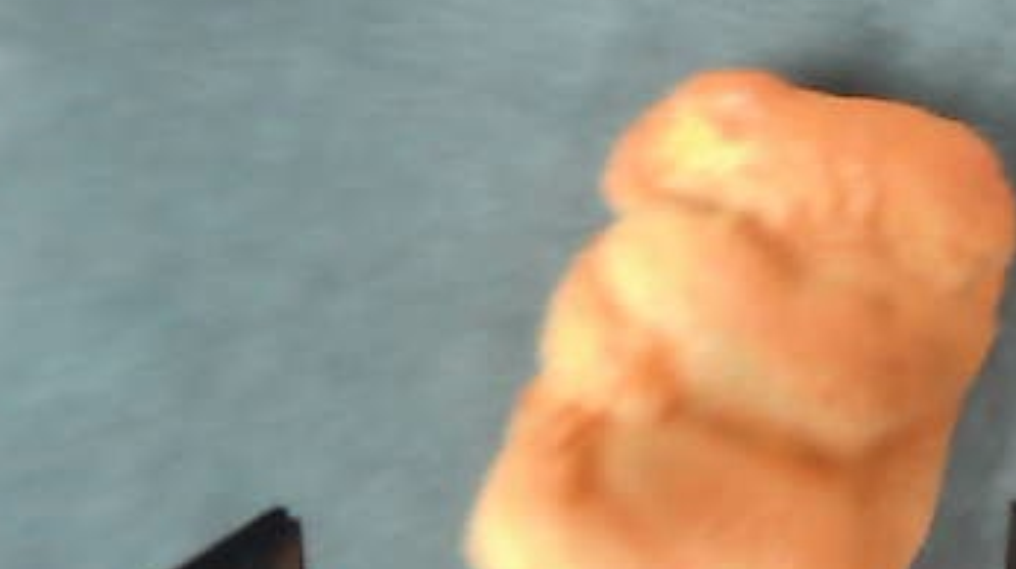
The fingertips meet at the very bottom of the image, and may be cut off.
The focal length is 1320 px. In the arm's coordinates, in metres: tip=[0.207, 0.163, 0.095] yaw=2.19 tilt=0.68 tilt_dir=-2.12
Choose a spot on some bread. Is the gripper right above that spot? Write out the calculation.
Bread: pixel (717, 503)
Where the gripper would land: (750, 552)
Offset right in the picture ≈ -0.005 m
Offset up in the picture ≈ 0.006 m
Picture right, in the arm's axes = (cos(yaw), sin(yaw)) = (cos(2.19), sin(2.19)) = (-0.580, 0.814)
Picture up, in the arm's axes = (-sin(yaw), cos(yaw)) = (-0.814, -0.580)
Move = offset right × picture right + offset up × picture up = -0.005 × (-0.580, 0.814) + 0.006 × (-0.814, -0.580) = (-0.002, -0.008) m
Goal = tip + move = (0.207, 0.163) + (-0.002, -0.008) = (0.205, 0.155) m
Distance to move = √((-0.002)² + (-0.008)²) = 0.008 m
Lined up (within 0.02 m)? 0.008 < 0.02, so yes
